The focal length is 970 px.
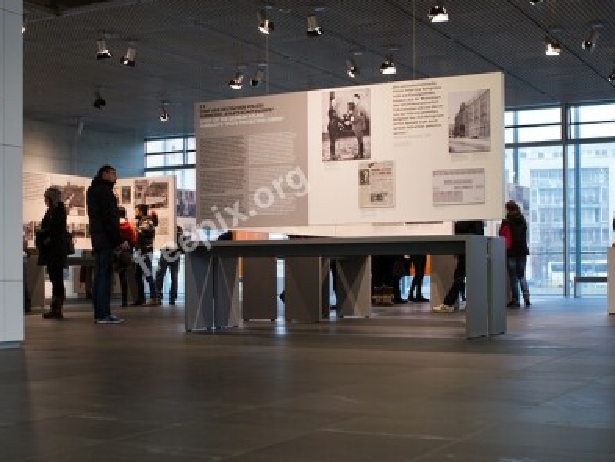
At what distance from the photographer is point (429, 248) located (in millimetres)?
8199

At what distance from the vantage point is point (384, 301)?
1561 cm

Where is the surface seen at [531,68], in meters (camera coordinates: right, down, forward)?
(3.55, -2.58, 15.80)

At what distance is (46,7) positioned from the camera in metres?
12.0

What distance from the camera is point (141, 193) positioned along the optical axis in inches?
730

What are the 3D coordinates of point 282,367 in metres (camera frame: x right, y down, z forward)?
(-0.16, 0.84, 5.95)

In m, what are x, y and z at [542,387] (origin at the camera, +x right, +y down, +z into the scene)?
(1.16, 0.78, 4.85)

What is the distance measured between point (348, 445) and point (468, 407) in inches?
40.1

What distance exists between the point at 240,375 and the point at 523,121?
15.3 m

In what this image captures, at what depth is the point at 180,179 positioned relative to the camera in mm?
22758

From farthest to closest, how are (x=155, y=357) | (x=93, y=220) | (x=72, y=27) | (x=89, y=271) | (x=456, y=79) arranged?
(x=89, y=271) > (x=72, y=27) > (x=93, y=220) > (x=456, y=79) > (x=155, y=357)

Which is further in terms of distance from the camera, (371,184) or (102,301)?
(102,301)

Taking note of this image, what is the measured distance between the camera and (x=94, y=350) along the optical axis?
7.13 metres

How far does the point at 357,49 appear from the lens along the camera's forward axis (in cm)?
1438

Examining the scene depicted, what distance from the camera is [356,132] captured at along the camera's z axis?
8.78 meters

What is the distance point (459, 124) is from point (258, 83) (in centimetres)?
831

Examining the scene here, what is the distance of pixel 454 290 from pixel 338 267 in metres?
1.66

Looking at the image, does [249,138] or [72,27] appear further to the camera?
[72,27]

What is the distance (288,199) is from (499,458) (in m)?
6.16

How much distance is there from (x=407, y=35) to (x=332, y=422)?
1044cm

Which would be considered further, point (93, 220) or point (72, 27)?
point (72, 27)

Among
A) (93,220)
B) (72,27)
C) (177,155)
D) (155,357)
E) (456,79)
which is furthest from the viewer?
(177,155)

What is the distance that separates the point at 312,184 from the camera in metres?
8.98
